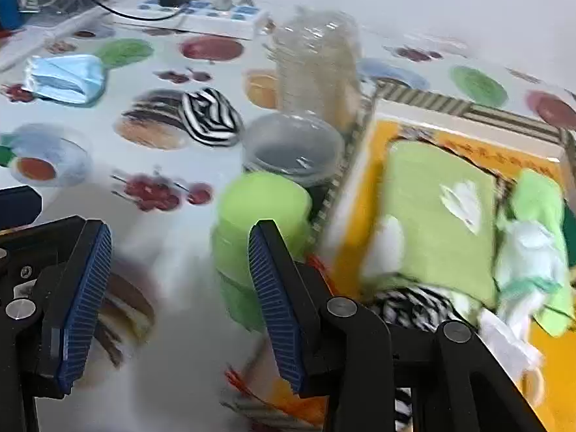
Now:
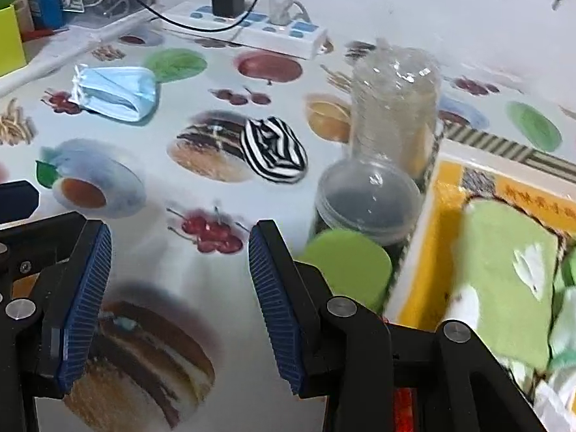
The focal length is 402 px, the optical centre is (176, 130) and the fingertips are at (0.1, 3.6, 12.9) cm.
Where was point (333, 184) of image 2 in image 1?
[257, 137]
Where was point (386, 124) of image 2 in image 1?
[305, 79]
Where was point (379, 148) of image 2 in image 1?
[302, 103]
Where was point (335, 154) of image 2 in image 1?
[265, 115]
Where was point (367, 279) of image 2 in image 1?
[285, 214]
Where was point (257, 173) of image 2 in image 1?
[194, 138]
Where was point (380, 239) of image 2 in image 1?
[302, 181]
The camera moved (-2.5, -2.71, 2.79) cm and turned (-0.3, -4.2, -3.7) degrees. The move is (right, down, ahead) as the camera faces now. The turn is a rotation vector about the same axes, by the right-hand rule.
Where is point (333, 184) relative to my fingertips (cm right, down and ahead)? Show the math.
Match in image 1: (257, 137)
Lens distortion: too large to triangulate
Depth: about 23.6 cm
Right of the camera: about 9.8 cm
Down from the camera: about 3.4 cm
From the fingertips = (right, down, depth) - fingertips = (9.8, 3.4, 23.6) - (0.1, 3.6, 12.9) = (9.7, -0.2, 10.7) cm
Between the fingers? no
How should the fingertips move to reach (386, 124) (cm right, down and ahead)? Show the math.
Match in image 1: (305, 79)
Lens distortion: too large to triangulate
Depth: about 23.7 cm
Right of the camera: about 13.8 cm
Down from the camera: about -0.4 cm
From the fingertips = (right, down, depth) - fingertips = (13.8, -0.4, 23.7) - (0.1, 3.6, 12.9) = (13.7, -4.0, 10.8) cm
Between the fingers? no
